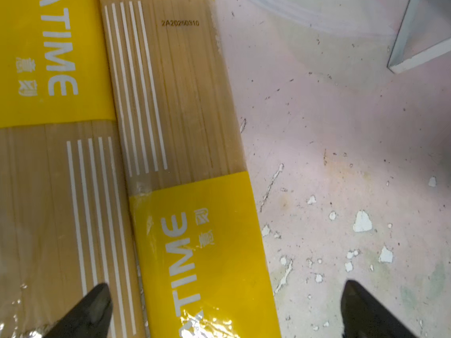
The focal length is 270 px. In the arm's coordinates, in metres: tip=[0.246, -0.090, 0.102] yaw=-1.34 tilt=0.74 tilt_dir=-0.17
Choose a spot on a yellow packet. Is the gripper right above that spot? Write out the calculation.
Yellow packet: pixel (209, 301)
Spot straight below the gripper: (181, 255)
Offset right in the image ~ 0.018 m
Offset up in the image ~ -0.026 m
Image right, in the arm's axes = (cos(yaw), sin(yaw)) = (cos(-1.34), sin(-1.34)) = (0.229, -0.973)
Image up, in the arm's axes = (-sin(yaw), cos(yaw)) = (0.973, 0.229)
Move = offset right * image right + offset up * image up = 0.018 * (0.229, -0.973) + (-0.026) * (0.973, 0.229) = (-0.021, -0.023) m
Target = tip + move = (0.246, -0.090) + (-0.021, -0.023) = (0.225, -0.113) m
Length of the move = sqrt((-0.021)**2 + (-0.023)**2) = 0.031 m
Lined up (within 0.02 m)? 0.031 >= 0.02, so no
